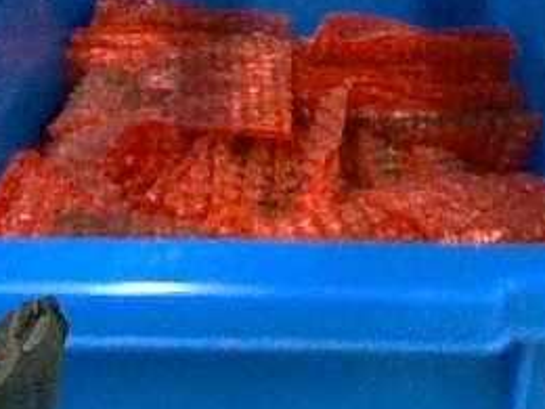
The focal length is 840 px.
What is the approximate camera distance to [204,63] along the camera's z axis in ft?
1.75

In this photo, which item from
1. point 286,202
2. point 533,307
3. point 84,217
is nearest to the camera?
point 533,307

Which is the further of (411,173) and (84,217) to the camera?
(411,173)

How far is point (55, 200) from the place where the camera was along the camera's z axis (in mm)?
353

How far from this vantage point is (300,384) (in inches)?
8.10

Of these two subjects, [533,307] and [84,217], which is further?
[84,217]

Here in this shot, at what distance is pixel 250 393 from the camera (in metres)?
0.21

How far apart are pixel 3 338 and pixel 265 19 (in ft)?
1.72

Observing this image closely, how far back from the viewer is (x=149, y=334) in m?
0.19

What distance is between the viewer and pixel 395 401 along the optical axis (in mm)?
207

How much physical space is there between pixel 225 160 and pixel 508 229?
164mm

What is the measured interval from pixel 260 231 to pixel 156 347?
18.7 cm

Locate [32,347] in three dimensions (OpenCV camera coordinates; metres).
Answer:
(-0.025, 0.015, 0.092)

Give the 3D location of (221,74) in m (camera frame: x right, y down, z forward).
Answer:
(-0.032, -0.081, 0.521)

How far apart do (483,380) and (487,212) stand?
0.16m

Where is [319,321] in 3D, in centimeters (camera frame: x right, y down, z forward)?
(1.0, 2.5, 18.3)

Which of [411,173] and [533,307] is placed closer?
[533,307]

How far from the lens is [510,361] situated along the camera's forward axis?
197 mm

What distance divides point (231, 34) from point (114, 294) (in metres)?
0.42

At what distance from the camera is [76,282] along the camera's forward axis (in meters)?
0.19

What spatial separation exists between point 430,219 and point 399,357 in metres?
0.16

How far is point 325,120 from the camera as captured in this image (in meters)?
0.47

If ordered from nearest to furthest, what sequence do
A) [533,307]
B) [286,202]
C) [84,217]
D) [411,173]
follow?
[533,307]
[84,217]
[286,202]
[411,173]
